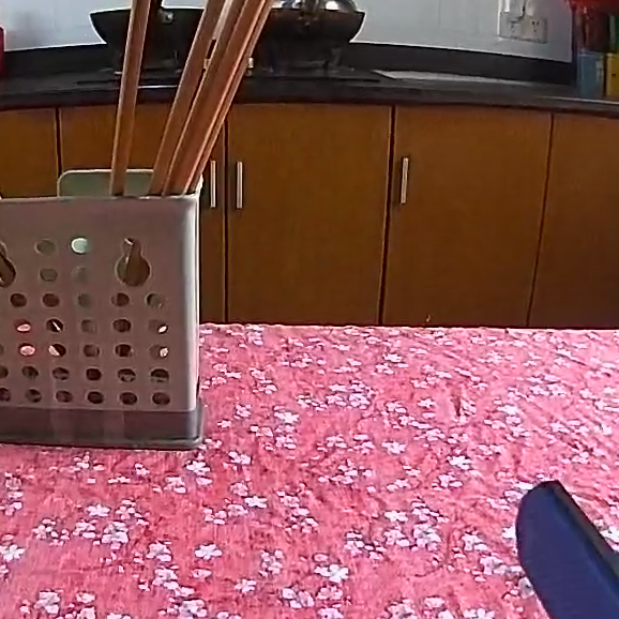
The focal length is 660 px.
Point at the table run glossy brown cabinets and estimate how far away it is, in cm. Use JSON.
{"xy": [308, 217], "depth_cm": 146.8}
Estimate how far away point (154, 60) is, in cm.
155.2
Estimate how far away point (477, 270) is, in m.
1.536
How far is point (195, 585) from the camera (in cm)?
25.5
